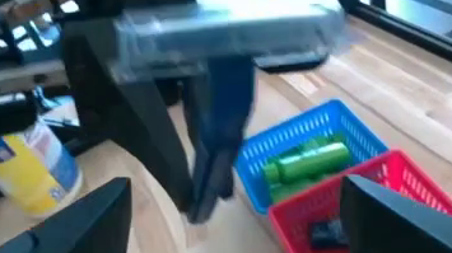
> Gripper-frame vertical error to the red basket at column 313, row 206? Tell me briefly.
The gripper should go 6.7 inches down.
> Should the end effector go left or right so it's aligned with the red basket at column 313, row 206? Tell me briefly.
The red basket? right.
